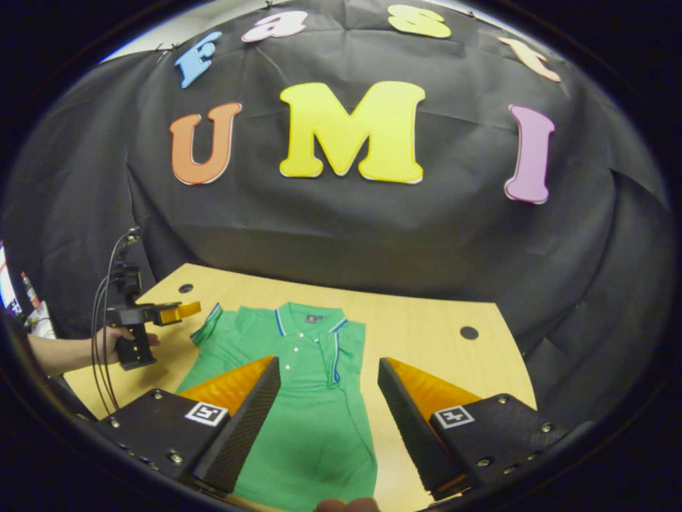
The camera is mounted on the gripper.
### distance the surface at x=267, y=129 and the shirt at pixel x=302, y=427
Reply in plain English.
Around 740mm.

### Depth reading at the surface at x=291, y=151? Reply in plain English.
I'd say 501mm.

### For the surface at x=274, y=148 and the shirt at pixel x=302, y=427, whose distance to the camera is larger? Reply in plain English.
The farther one is the surface at x=274, y=148.

### The surface at x=241, y=345 from the surface at x=396, y=408, distance? Reply in plain English.
That's roughly 438mm.

